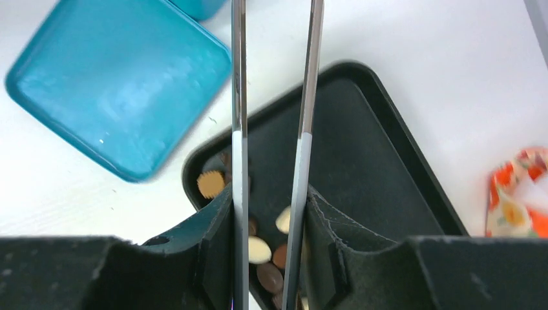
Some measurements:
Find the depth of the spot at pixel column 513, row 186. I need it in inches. About 12.3 in
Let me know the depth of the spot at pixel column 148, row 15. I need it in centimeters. About 30.4 cm
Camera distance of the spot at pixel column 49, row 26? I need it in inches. About 11.8 in
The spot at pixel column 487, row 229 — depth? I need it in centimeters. About 32.8 cm
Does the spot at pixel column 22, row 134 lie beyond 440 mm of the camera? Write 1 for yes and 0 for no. 0
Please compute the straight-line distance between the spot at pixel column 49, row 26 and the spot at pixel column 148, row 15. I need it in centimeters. About 10.6 cm
